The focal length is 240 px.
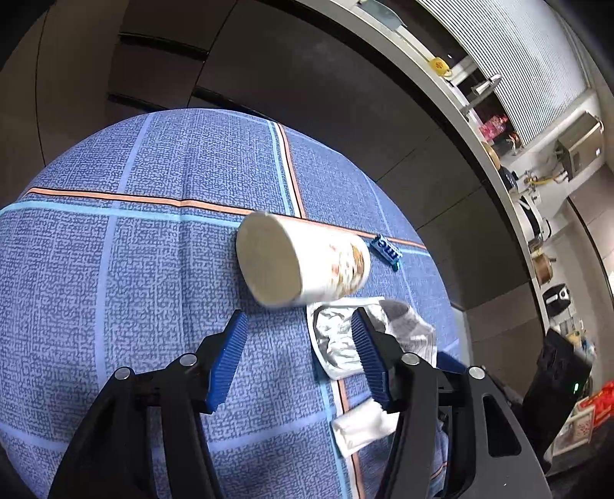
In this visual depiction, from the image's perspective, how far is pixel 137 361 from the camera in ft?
0.325

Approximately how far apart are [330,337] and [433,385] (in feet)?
0.381

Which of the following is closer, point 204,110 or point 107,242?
point 107,242

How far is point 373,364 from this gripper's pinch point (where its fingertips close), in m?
0.055

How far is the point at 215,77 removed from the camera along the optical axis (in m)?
0.478

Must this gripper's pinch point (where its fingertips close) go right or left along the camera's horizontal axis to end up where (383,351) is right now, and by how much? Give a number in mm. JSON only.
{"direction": "right", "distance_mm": 32}

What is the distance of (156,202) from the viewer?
0.479ft

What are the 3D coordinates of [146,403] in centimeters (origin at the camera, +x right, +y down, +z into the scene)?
(-5.1, 4.8, 5.4)

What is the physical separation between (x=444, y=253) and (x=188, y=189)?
1214mm

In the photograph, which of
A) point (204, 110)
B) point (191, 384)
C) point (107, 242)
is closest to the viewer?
point (191, 384)

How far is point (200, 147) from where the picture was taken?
7.54 inches

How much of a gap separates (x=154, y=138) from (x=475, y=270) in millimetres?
1561

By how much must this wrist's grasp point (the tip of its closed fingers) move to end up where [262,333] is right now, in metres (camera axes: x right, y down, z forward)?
(-0.026, 0.016, 0.021)

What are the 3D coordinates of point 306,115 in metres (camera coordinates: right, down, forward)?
(0.015, -0.403, 0.581)

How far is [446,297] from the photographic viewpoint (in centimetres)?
32.9

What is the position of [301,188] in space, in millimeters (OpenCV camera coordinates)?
(0, -75, 246)

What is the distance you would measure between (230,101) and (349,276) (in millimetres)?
652

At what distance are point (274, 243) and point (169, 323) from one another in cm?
7.9

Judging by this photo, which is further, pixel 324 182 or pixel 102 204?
pixel 324 182

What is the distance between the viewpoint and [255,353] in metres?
0.142

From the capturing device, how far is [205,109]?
222 millimetres

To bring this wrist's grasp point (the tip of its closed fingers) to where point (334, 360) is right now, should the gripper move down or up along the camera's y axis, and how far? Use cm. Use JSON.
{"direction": "down", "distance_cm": 4.2}

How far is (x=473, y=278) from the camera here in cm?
122.8

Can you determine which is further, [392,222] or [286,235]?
[392,222]

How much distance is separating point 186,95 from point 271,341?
2.377 feet

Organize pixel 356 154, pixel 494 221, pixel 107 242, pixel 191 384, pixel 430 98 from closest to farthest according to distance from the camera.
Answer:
pixel 191 384 < pixel 107 242 < pixel 430 98 < pixel 356 154 < pixel 494 221

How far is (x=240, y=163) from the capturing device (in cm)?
21.3
